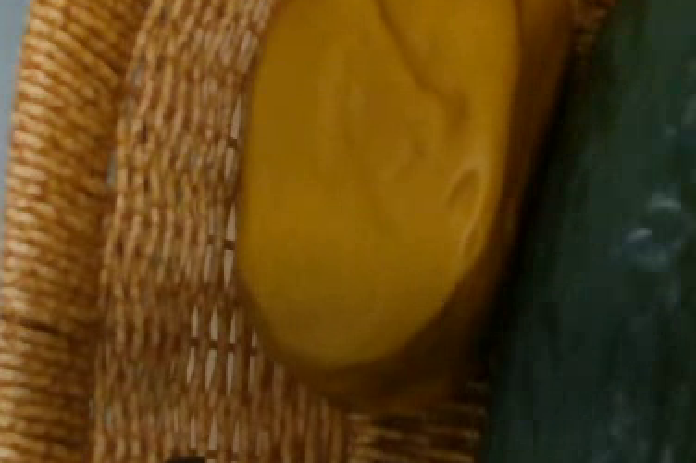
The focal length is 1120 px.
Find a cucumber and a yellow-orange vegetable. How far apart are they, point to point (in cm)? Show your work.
Cucumber: at (646, 286), depth ≈ 17.5 cm
Yellow-orange vegetable: at (387, 147), depth ≈ 18.6 cm
Difference across the image ≈ 4.6 cm
Depth difference = 18.6 − 17.5 = 1.1 cm
Total distance = √(difference across the image² + depth difference²) = √(4.6² + 1.1²) = 4.7 cm
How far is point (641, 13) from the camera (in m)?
0.183
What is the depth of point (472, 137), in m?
0.182
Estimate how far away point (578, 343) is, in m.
0.179
